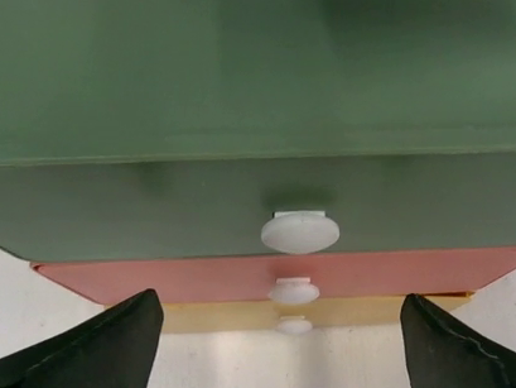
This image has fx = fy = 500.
The along-axis distance from the fingertips to the white knob located at (300, 233) works out to 9 millimeters.
